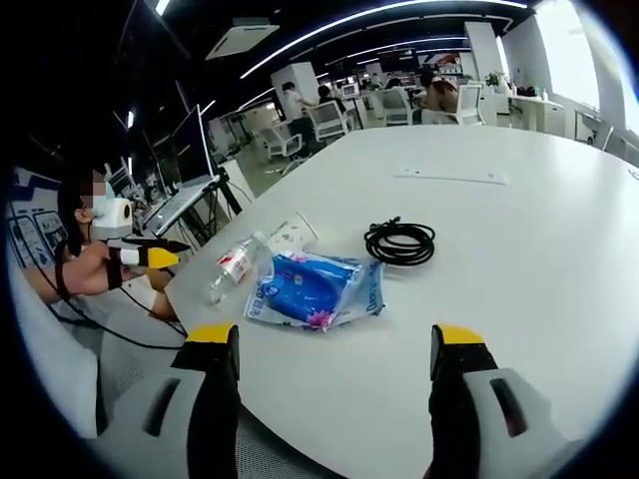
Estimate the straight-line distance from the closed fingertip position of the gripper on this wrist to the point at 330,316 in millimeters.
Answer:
119

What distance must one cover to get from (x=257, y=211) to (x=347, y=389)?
55.7 centimetres

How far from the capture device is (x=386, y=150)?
699 millimetres

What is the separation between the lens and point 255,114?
438.6 cm

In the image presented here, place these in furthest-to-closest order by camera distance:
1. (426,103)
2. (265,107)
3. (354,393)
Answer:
(265,107) > (426,103) > (354,393)

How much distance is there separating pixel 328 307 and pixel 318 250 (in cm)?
14.4

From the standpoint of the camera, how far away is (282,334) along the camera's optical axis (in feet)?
0.86

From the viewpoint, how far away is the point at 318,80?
384.8 cm

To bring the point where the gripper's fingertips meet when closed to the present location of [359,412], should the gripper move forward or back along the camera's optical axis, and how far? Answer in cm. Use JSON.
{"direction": "forward", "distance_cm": 2.8}

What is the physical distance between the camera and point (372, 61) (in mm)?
2766

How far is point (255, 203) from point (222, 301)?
0.41m

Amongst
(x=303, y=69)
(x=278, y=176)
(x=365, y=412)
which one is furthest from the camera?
(x=303, y=69)

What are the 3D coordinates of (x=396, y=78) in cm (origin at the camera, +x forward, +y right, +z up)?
(231.9, 97.4, 223.6)

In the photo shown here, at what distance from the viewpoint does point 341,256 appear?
0.35 m

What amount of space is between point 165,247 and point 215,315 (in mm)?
153

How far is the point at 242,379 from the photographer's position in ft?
0.71

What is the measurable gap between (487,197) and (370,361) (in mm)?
379

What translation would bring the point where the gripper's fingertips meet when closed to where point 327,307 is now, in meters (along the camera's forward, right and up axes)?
(0.126, -0.013, -0.038)

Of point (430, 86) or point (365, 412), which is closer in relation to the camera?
point (365, 412)

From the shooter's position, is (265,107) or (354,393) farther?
(265,107)

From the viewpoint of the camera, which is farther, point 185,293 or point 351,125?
point 351,125

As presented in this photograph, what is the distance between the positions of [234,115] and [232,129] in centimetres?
36.7

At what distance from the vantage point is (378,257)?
291mm

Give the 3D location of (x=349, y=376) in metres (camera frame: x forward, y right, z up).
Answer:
(0.193, 0.023, -0.157)

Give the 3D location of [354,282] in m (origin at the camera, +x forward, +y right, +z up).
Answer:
(0.262, 0.033, -0.062)

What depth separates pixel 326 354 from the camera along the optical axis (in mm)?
223

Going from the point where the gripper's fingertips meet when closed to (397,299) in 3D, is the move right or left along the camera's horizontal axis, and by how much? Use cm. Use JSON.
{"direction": "right", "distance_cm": 7.7}
